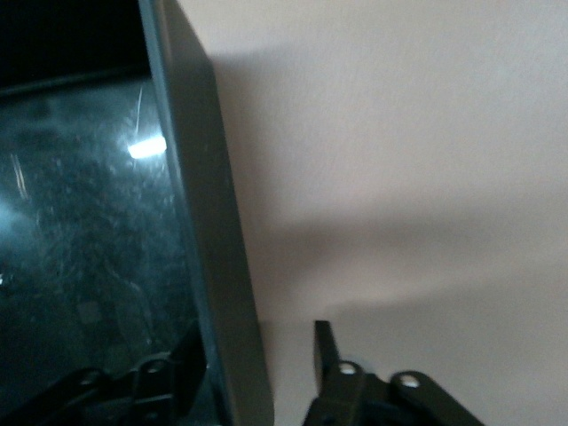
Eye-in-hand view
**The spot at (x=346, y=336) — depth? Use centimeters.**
Close to 20 centimeters.

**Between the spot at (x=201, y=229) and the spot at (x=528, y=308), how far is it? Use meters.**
Around 0.18 meters.

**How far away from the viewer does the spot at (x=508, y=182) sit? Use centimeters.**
Approximately 18 centimeters.

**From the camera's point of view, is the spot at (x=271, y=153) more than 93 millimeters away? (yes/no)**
Yes

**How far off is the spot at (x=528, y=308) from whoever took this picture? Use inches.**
Estimated at 7 inches.

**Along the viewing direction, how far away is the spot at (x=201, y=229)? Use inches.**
About 4 inches from the camera.

